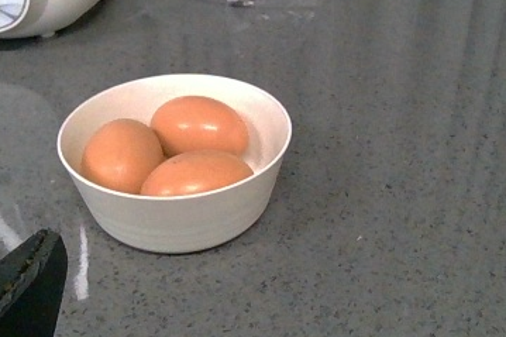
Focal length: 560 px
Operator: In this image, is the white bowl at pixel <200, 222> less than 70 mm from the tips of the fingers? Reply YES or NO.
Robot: NO
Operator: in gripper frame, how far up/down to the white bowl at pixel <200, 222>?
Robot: down 95 mm
